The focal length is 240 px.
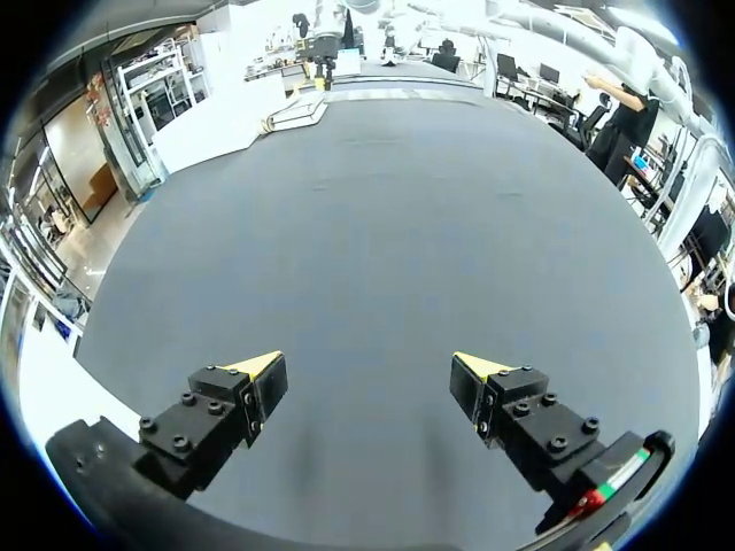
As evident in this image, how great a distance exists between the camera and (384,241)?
28.8 centimetres

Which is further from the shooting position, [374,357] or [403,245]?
[403,245]

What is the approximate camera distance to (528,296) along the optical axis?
0.756ft

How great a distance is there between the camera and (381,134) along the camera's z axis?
0.479 m

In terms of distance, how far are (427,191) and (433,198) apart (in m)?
0.019

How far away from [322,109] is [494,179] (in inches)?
22.51

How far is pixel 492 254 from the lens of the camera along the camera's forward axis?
0.268 m

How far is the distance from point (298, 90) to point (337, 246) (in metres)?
1.242

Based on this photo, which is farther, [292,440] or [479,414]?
[292,440]

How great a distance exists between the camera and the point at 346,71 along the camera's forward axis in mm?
1143

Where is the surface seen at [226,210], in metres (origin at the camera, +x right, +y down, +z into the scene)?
(-0.239, -0.108, 0.356)

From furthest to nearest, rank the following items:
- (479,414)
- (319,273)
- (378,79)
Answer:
(378,79) > (319,273) > (479,414)

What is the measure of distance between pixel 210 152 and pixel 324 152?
0.339 metres

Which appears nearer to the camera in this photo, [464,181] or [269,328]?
[269,328]

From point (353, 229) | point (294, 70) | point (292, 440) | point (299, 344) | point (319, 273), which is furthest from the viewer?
point (294, 70)

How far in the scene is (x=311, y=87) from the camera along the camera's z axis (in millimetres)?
1011

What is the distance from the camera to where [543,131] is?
1.814 feet

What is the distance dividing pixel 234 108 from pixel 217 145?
4.50 inches

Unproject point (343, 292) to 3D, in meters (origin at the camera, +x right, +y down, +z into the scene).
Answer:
(-0.024, 0.019, 0.251)

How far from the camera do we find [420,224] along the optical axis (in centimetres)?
30.2

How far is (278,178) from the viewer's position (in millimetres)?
396

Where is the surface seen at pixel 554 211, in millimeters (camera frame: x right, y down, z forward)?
(319, -106, 314)

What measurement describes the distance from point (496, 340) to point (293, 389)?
19.7 centimetres
